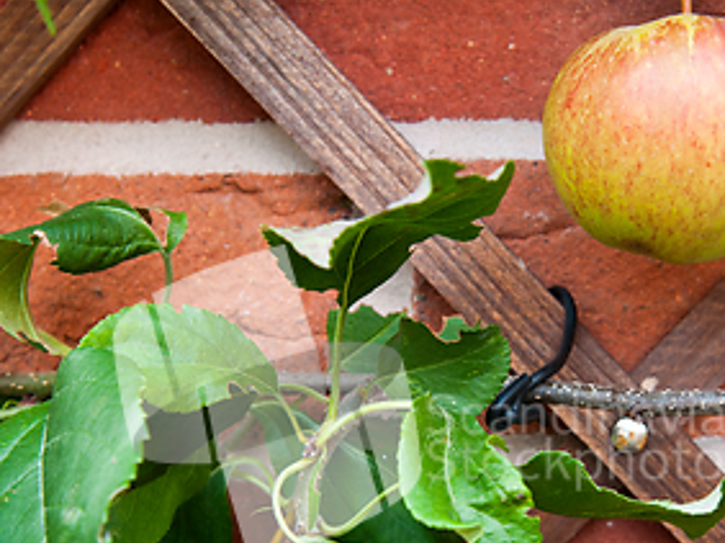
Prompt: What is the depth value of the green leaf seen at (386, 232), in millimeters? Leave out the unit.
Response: 250

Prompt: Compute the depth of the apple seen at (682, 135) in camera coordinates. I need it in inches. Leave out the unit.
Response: 11.1

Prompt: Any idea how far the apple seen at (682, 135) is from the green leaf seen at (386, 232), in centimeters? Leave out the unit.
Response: 8.2

